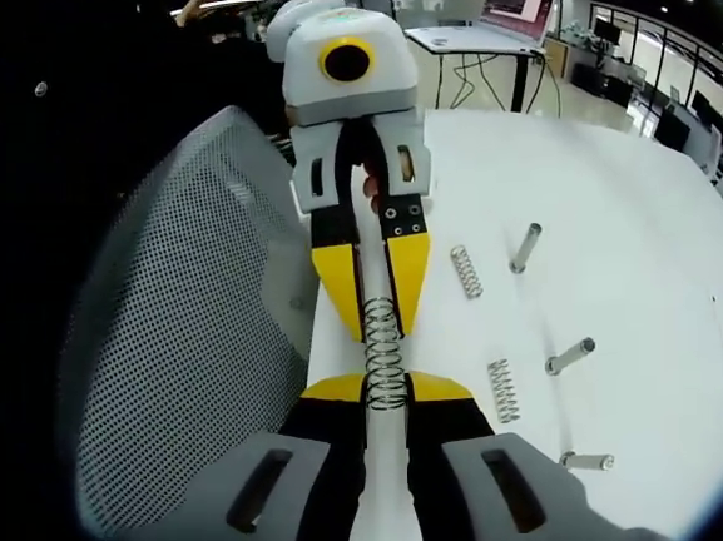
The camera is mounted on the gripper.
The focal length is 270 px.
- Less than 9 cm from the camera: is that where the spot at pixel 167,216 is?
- No.
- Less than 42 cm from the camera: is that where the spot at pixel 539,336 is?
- Yes.
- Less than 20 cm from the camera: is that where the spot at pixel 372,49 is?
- Yes.
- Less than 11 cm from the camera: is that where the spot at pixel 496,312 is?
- No.
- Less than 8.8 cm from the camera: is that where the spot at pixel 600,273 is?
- No.
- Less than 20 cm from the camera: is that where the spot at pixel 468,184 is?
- No.
